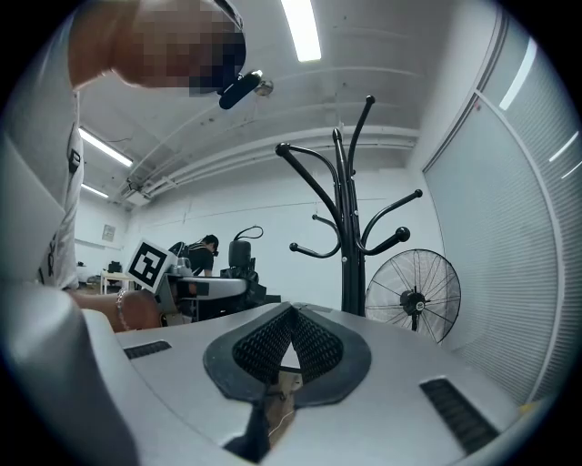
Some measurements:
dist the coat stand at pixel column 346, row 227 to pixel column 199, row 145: 288 cm
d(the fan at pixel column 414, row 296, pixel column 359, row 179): 151 cm
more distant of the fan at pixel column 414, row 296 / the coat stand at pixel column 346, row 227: the fan
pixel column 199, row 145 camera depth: 195 cm
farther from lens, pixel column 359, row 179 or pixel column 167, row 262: pixel column 359, row 179
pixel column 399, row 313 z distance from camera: 76 cm
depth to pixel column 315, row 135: 136 cm
